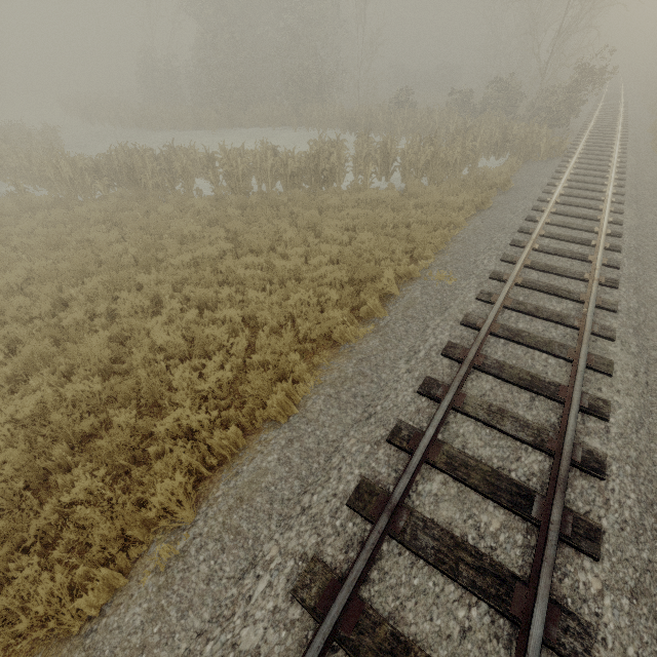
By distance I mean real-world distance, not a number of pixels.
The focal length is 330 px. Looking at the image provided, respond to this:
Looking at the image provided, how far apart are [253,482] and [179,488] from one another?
91 centimetres

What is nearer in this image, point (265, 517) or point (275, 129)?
point (265, 517)

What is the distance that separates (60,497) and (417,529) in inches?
192

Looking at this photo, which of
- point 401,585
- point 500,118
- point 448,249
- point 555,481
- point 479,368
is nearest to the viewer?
point 401,585

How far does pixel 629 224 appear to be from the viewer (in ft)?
32.7

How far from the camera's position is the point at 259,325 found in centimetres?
765

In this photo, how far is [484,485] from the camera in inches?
160

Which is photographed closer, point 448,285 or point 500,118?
point 448,285

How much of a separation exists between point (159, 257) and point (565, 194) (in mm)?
14131

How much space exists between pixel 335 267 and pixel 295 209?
4.98 m

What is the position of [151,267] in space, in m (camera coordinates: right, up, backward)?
(-5.04, 1.74, -9.35)

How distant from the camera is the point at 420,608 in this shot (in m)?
3.23

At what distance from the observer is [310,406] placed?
210 inches

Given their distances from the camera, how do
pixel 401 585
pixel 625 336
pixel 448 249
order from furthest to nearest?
pixel 448 249, pixel 625 336, pixel 401 585

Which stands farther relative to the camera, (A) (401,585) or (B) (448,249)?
(B) (448,249)

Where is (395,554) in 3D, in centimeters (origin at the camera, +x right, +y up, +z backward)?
(73, -246, -357)

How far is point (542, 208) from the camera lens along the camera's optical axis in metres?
10.9

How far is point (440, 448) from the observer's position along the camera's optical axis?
4449mm

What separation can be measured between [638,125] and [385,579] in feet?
107

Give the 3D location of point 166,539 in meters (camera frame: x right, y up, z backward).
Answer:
(-1.99, -2.60, -4.05)

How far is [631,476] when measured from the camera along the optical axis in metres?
4.18

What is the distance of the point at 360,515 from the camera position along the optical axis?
3877 mm

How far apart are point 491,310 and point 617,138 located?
778 inches
